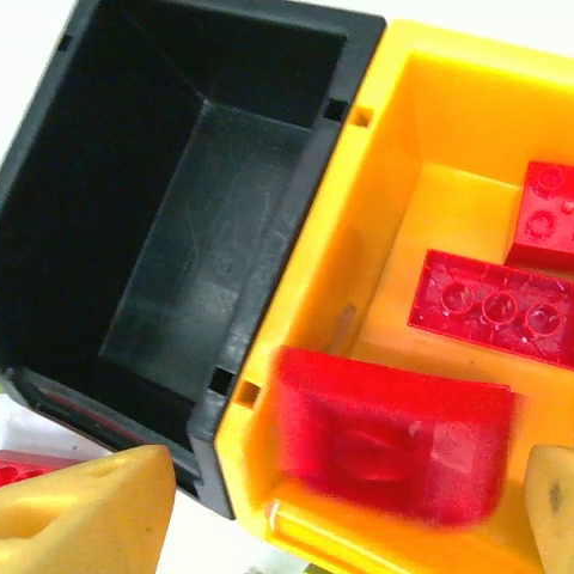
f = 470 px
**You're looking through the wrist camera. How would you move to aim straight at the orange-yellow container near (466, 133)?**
45 millimeters right and 49 millimeters up

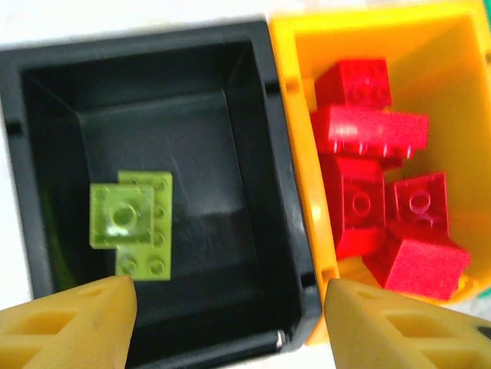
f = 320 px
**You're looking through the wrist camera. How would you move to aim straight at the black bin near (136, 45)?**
41 millimeters left and 63 millimeters up

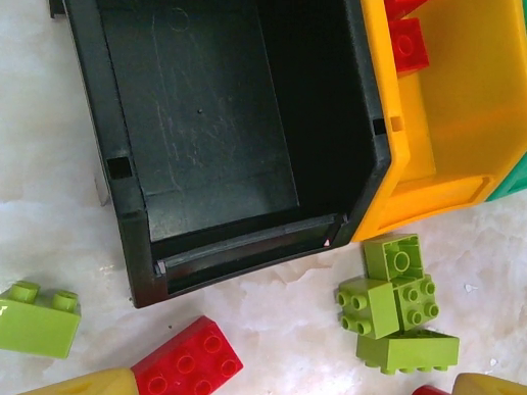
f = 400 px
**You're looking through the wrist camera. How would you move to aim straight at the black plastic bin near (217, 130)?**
44 millimeters left and 31 millimeters up

